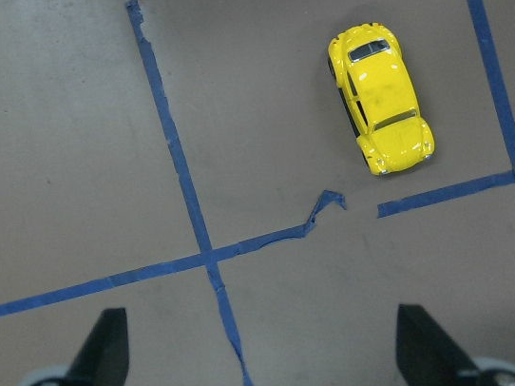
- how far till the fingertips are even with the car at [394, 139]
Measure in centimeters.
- ~14.7 centimetres
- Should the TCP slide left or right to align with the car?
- right
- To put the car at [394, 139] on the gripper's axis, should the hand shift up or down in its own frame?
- up
